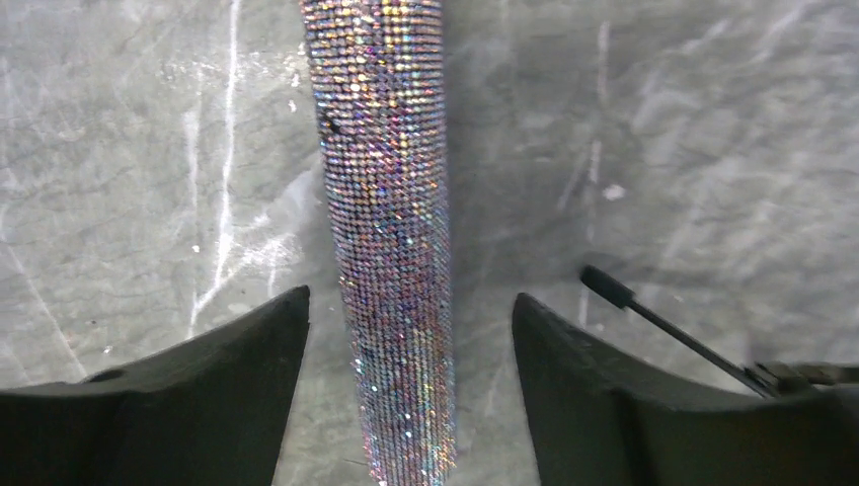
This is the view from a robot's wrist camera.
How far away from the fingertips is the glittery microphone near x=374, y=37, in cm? around 8.0 centimetres
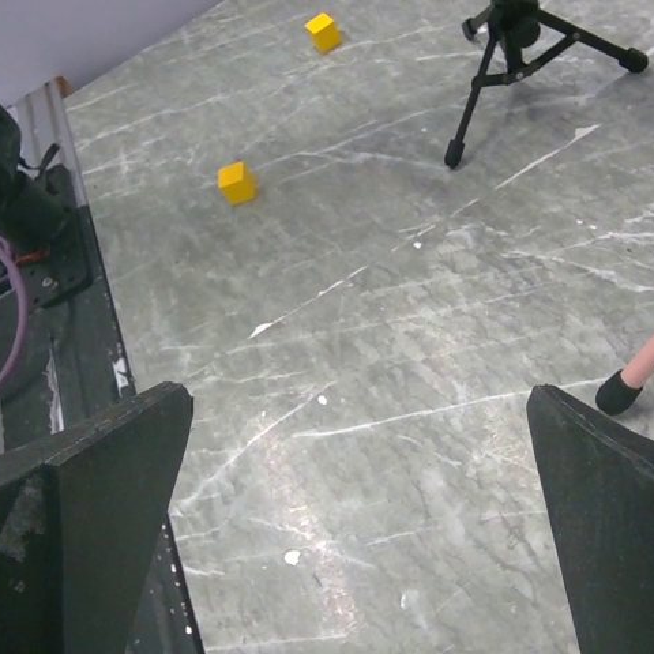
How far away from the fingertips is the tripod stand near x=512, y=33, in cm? around 41.0 centimetres
